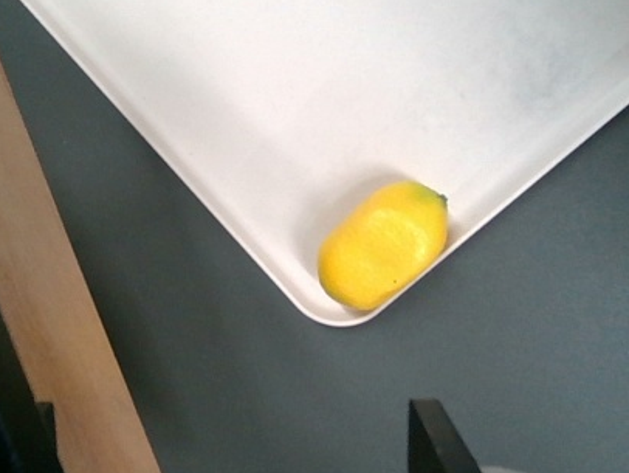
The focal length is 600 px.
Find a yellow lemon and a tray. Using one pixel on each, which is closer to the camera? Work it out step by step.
Yellow lemon: pixel (392, 236), depth ≈ 31.5 cm
Tray: pixel (321, 17), depth ≈ 35.1 cm
Compare the depths: 31.5 < 35.1
Answer: yellow lemon
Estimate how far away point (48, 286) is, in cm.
20.0
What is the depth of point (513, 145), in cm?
34.0
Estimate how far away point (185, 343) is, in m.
0.40
